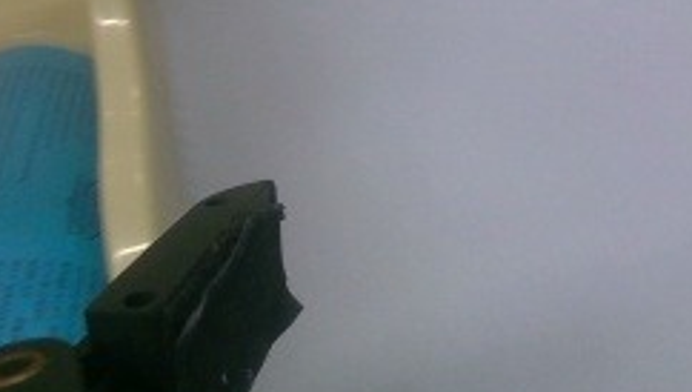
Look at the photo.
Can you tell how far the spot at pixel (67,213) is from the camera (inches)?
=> 7.1 in.
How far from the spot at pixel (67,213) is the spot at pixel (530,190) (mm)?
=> 206 mm.
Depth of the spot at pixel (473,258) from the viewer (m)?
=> 0.296 m.
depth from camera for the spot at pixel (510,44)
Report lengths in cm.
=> 31.0 cm.
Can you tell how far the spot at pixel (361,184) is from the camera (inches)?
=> 11.7 in.
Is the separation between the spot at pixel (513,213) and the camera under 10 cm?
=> No.
